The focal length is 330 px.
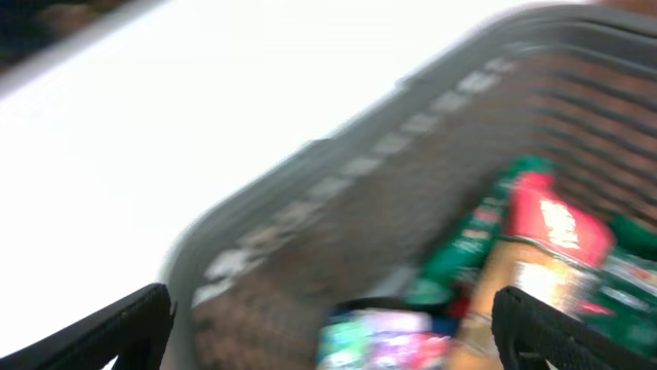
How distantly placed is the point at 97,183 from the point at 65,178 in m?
0.03

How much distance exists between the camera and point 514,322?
8.2cm

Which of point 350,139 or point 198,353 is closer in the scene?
point 198,353

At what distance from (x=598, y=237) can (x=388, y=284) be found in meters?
0.23

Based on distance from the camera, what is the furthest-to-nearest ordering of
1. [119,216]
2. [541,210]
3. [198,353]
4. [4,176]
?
[119,216], [4,176], [541,210], [198,353]

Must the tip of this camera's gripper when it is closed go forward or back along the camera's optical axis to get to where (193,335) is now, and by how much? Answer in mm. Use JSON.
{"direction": "forward", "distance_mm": 143}

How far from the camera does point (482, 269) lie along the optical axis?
1.152ft

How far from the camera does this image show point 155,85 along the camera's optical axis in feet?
1.13

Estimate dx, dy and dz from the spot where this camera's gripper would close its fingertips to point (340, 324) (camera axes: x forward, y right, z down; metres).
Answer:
(0.261, 0.011, 0.114)

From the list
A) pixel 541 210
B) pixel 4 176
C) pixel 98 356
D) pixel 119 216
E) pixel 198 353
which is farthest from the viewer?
pixel 119 216

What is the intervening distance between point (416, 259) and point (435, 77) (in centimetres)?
23.7

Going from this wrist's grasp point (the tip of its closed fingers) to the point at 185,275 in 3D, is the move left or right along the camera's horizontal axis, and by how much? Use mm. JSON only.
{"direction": "left", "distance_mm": 109}

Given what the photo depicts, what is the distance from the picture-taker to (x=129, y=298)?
0.08 m

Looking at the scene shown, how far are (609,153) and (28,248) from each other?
0.60m

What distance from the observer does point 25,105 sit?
30.4 centimetres

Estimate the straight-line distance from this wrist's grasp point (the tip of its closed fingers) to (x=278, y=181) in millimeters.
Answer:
193

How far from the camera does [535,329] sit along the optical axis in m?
0.07

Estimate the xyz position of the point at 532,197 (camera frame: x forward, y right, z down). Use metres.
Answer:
(0.288, 0.175, 0.010)

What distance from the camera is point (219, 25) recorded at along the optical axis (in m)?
0.35

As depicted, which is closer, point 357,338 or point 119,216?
point 357,338

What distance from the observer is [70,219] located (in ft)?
1.20

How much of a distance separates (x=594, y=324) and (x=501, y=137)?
0.668 feet

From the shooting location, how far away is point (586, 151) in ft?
1.09

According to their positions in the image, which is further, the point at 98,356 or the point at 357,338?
the point at 357,338

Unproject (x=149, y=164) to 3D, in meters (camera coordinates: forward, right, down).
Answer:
(0.381, -0.209, -0.024)

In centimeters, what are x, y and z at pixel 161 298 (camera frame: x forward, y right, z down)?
(9.3, -4.8, 3.2)

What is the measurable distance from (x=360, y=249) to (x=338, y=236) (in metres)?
0.04
